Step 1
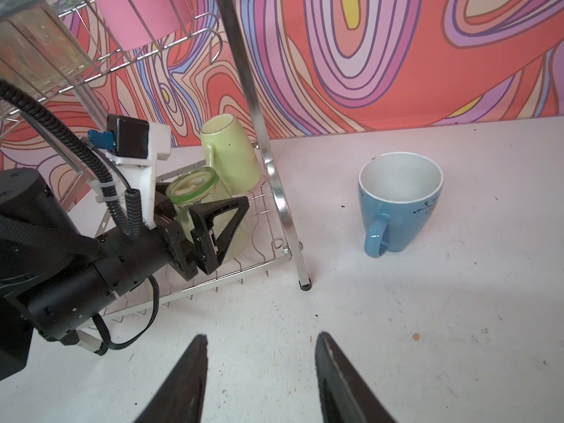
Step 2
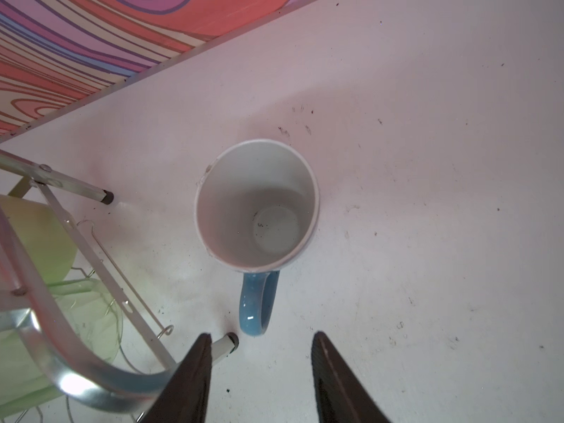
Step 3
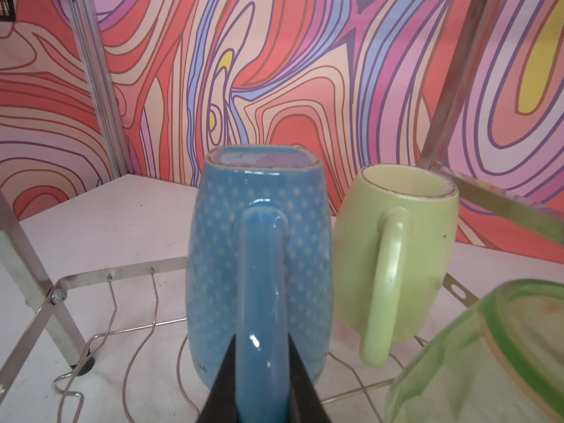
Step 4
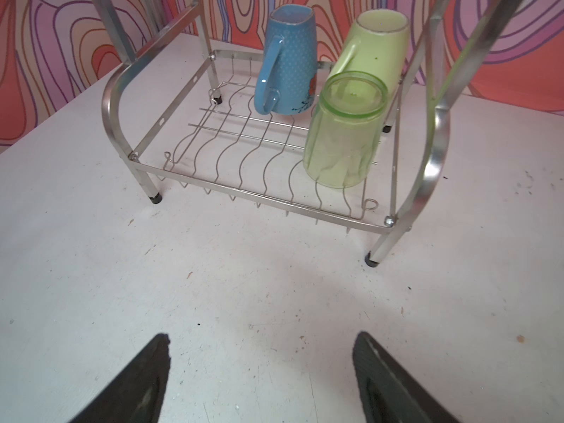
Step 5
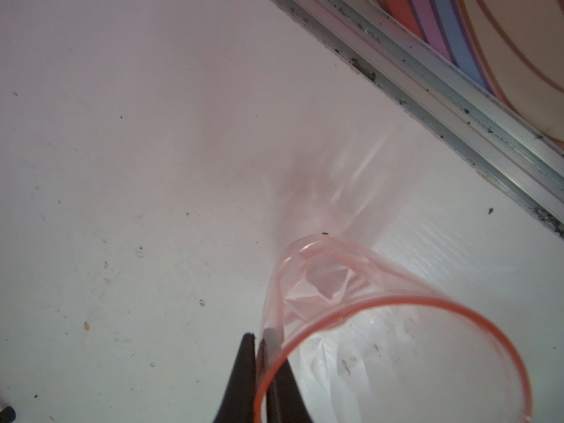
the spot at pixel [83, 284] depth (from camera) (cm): 21
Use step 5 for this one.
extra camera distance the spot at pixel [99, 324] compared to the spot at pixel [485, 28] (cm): 4
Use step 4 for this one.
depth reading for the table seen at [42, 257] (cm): 29
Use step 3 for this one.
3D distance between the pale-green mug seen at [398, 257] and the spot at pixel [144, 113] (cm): 58
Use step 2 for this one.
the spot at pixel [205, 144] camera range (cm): 28
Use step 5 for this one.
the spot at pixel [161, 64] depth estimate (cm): 19
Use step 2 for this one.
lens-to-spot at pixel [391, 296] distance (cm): 22
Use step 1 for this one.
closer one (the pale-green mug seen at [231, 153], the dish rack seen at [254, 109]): dish rack
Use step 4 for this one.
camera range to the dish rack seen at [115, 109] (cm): 23
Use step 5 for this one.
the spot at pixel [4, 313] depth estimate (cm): 22
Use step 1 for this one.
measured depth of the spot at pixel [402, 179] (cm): 32
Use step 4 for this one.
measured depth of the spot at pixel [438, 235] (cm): 32
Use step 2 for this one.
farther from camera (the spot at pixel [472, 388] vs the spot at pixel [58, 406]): spot at pixel [58, 406]
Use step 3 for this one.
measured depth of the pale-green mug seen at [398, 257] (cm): 14
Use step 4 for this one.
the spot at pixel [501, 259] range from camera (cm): 31
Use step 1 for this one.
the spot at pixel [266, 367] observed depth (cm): 27
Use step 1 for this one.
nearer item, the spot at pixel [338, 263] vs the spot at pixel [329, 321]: spot at pixel [329, 321]
